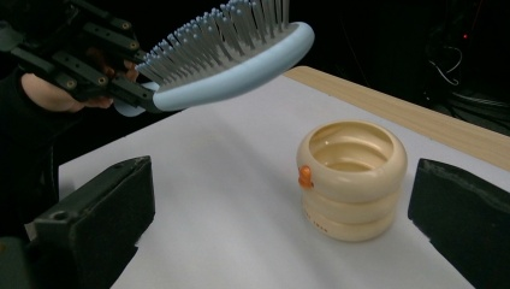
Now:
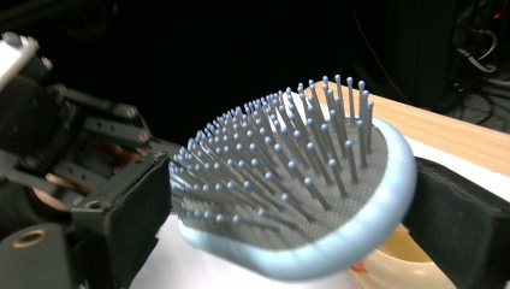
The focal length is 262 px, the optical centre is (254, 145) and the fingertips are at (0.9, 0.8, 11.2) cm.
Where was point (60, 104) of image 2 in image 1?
[66, 4]
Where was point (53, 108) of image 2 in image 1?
[60, 4]
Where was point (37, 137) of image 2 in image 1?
[43, 21]
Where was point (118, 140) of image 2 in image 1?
[111, 44]
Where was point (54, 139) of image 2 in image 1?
[58, 29]
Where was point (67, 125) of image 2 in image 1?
[70, 22]
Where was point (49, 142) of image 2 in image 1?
[54, 32]
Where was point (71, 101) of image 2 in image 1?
[75, 5]
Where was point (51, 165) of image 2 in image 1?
[50, 52]
